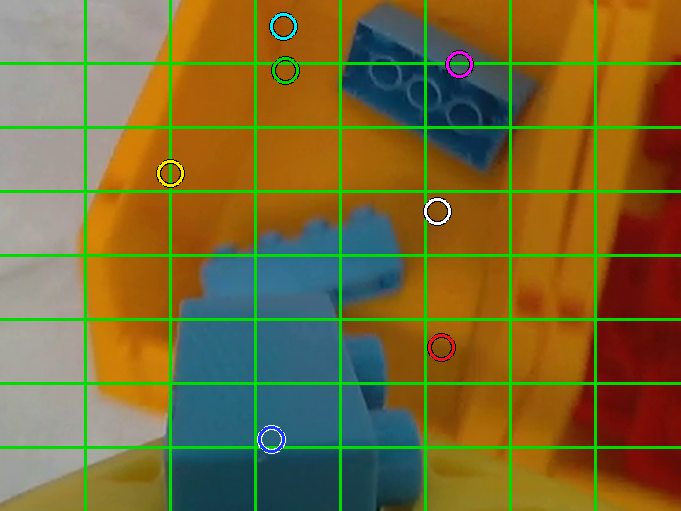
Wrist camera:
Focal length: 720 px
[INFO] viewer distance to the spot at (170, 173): 21 centimetres
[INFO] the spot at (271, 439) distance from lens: 6 centimetres
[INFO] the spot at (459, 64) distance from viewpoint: 24 centimetres
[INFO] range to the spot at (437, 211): 26 centimetres
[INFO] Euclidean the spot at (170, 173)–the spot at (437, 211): 10 centimetres
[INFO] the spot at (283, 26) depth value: 27 centimetres
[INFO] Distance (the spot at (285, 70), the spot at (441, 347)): 12 centimetres
